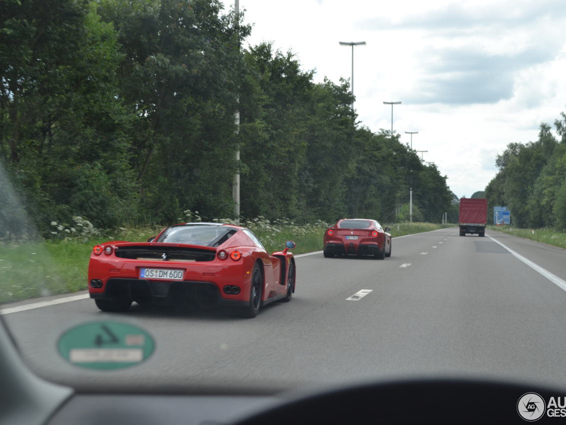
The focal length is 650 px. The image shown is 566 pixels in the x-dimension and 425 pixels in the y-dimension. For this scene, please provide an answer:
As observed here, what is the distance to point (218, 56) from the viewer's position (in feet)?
86.2

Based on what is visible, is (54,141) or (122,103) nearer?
(54,141)

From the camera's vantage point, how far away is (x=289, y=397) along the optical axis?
216 centimetres

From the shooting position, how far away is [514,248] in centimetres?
3242

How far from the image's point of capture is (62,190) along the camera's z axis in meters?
21.1

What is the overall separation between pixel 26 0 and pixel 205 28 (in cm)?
825

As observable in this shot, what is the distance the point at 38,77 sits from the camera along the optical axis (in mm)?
20636

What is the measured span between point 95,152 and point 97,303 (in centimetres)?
1587

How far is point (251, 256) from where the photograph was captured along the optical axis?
800cm

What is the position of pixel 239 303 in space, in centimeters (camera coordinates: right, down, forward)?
(-51, 107, 767)

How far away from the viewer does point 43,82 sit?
21.1 metres

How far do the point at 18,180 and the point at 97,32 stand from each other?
275 inches

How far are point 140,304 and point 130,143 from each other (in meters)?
16.8

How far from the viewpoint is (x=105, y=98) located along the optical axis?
22.8 m

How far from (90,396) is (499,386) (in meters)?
1.71

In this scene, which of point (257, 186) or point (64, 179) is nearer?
point (64, 179)

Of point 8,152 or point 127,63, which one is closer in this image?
point 8,152

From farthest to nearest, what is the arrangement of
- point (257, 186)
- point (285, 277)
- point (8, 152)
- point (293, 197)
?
point (293, 197) > point (257, 186) > point (8, 152) > point (285, 277)

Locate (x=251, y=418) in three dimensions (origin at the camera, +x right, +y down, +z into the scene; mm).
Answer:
(-100, 659, 2090)

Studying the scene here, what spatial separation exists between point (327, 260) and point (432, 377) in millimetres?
17569

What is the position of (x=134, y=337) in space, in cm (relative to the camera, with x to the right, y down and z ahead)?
(-47, 39, 205)

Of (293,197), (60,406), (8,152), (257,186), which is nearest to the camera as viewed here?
(60,406)

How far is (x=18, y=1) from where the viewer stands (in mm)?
18964
